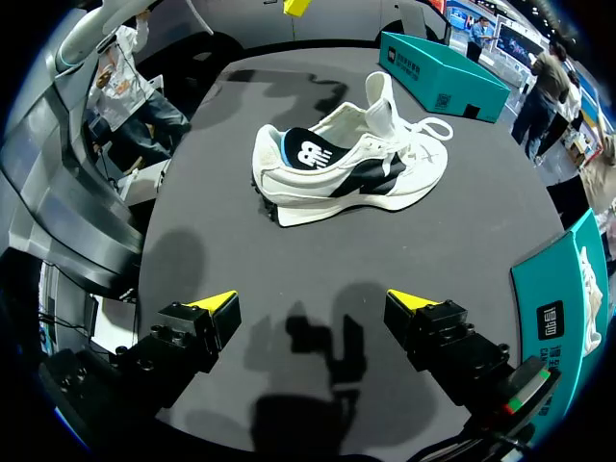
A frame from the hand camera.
<question>Looking from the camera, how much further away is the spot at (x=181, y=166) than the spot at (x=343, y=319)? (in centimeters) Leave out the unit.</question>
<answer>14.2</answer>
<question>Looking from the camera, how much further away is the spot at (x=222, y=234) than the tongue at pixel (x=382, y=96)? (in centimeters) Leave out the unit.</question>
<answer>12.2</answer>
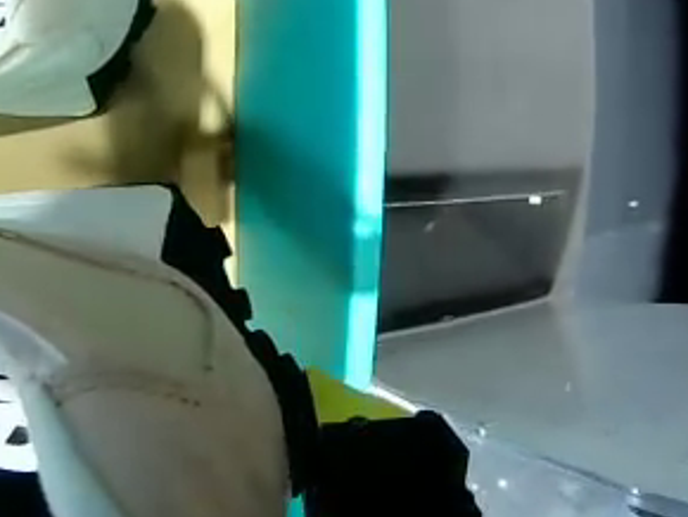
<question>Looking from the camera, how much further away is the spot at (x=278, y=235) than the spot at (x=297, y=157)? (in centimeters) Leave out the unit.</question>
<answer>2.7</answer>
